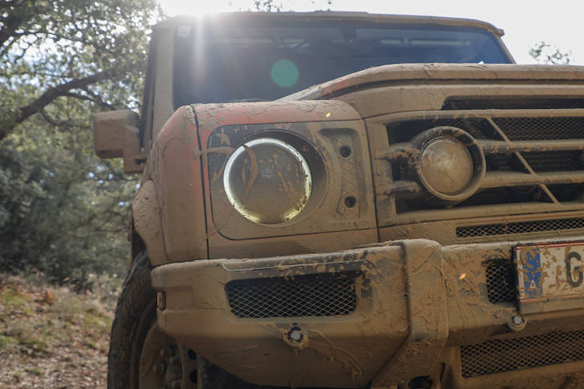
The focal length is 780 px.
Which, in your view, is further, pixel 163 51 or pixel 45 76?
pixel 45 76

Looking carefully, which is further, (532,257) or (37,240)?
(37,240)

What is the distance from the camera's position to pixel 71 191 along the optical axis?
16314 millimetres

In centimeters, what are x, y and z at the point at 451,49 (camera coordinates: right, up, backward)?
(88, 80, -420)

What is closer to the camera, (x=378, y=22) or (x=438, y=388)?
(x=438, y=388)

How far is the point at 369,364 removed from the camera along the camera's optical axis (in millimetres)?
2257

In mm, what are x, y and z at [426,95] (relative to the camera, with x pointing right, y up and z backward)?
(434, 320, -2477)

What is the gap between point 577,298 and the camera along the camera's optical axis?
2203 mm

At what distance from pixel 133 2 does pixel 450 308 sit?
699 cm

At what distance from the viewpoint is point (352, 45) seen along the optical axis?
3.99 metres

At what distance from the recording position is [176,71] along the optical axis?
380 cm

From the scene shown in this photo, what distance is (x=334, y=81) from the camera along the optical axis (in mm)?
2674

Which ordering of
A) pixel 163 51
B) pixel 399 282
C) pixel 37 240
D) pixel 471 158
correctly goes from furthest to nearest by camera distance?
pixel 37 240 > pixel 163 51 > pixel 471 158 > pixel 399 282

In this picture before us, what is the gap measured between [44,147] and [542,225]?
12.9 meters

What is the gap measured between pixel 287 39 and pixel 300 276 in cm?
197

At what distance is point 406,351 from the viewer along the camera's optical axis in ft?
7.06

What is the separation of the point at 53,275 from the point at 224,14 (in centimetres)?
1174

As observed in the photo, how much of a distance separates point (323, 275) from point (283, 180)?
14.2 inches

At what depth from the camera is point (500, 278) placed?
2210 mm

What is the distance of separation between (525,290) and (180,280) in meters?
0.98

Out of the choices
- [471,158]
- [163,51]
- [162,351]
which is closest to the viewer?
[471,158]

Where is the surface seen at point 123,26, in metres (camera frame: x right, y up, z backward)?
(-1.71, 1.73, -8.30)

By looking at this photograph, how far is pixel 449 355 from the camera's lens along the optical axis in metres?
2.36
